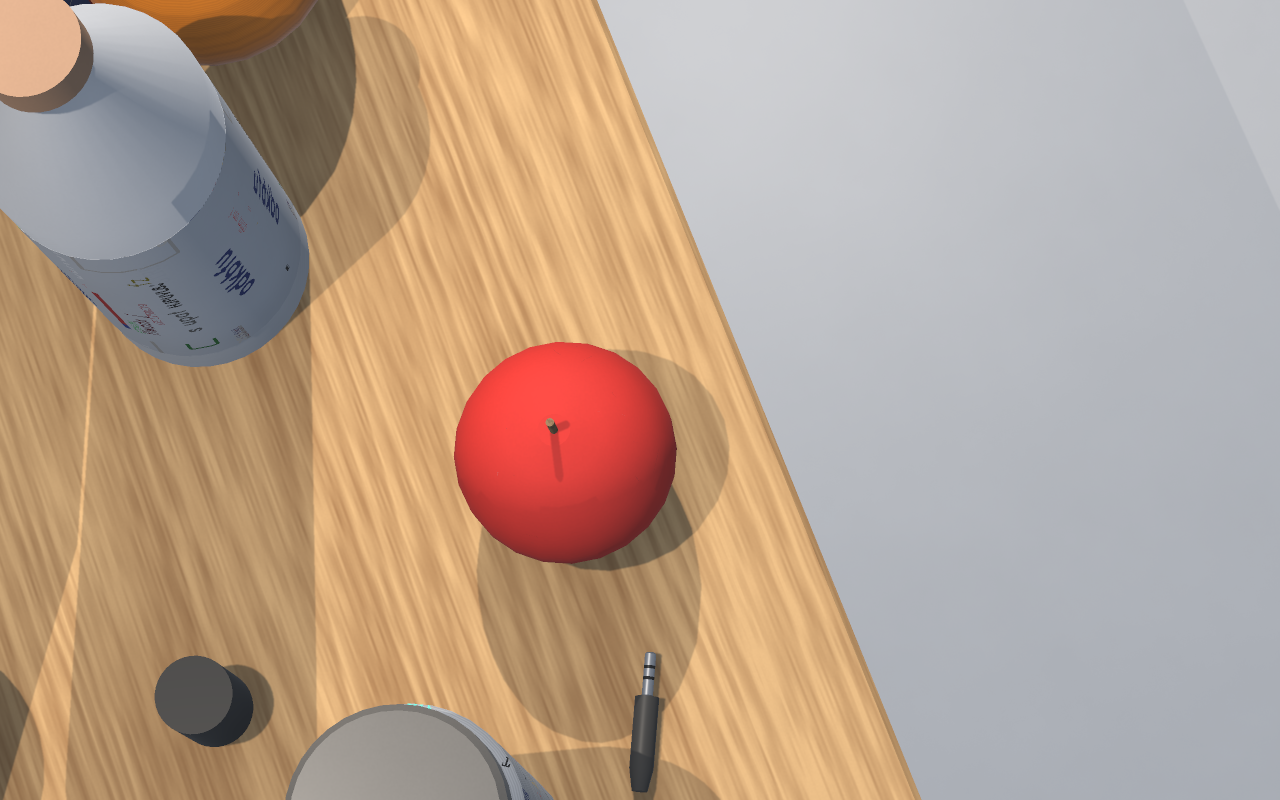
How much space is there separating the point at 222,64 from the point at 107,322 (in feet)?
0.302

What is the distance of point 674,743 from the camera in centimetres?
99.9

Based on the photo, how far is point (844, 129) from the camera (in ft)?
6.313

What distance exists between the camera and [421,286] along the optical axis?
3.413 feet

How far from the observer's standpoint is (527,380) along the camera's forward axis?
0.969 meters

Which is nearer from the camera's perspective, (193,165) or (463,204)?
(193,165)

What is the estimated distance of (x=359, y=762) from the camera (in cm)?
86.0

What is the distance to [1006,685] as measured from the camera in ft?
6.034

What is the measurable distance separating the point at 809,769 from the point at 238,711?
0.177 meters

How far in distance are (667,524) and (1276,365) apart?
3.045 feet

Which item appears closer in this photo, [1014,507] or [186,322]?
[186,322]

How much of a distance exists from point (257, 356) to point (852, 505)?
871 millimetres

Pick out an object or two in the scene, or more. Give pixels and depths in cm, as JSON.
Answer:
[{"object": "bottle", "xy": [143, 183], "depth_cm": 88.8}]

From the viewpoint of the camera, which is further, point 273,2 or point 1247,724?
point 1247,724

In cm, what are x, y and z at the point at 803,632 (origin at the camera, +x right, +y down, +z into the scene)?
(5.1, 7.2, 100.3)

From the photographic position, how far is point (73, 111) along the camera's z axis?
0.861 metres

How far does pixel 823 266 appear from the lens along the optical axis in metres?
1.906

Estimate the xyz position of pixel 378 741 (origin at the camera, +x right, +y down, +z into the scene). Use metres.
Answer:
(-0.070, 0.091, 0.861)
